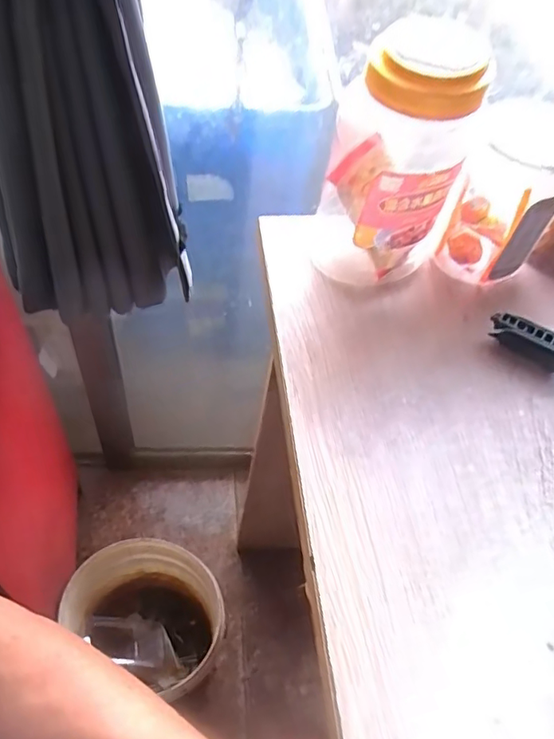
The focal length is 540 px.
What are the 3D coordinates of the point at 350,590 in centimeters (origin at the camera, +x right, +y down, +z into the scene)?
(4.8, 15.0, 34.7)

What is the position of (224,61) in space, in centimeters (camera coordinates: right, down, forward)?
(-9.6, -46.6, 99.8)

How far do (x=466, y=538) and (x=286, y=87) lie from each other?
2.547ft

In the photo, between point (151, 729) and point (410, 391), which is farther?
point (410, 391)

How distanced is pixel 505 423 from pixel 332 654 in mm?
238

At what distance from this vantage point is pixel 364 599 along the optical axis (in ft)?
1.13

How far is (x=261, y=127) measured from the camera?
0.97 meters

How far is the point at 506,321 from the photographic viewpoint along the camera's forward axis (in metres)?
0.49

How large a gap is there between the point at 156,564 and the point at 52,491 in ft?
1.26

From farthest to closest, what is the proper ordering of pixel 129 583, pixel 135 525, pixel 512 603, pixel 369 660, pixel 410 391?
pixel 135 525 > pixel 129 583 > pixel 410 391 > pixel 512 603 > pixel 369 660

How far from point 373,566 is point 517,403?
19.5 centimetres

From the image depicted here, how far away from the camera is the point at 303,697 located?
92.7 cm

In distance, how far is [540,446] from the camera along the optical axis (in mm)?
445

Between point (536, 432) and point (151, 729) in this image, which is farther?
point (536, 432)

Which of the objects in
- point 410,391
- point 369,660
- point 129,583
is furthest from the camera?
point 129,583

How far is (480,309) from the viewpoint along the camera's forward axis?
0.54 m

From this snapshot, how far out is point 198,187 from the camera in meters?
1.15

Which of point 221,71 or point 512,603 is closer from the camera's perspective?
point 512,603

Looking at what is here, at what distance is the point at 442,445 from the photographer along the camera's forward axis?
43.3cm

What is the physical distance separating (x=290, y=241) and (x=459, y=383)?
0.21 metres

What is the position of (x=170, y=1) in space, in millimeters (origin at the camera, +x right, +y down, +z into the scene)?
(-152, -467, 841)

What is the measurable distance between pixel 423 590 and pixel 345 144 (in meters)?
0.35

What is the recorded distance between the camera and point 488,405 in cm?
46.5
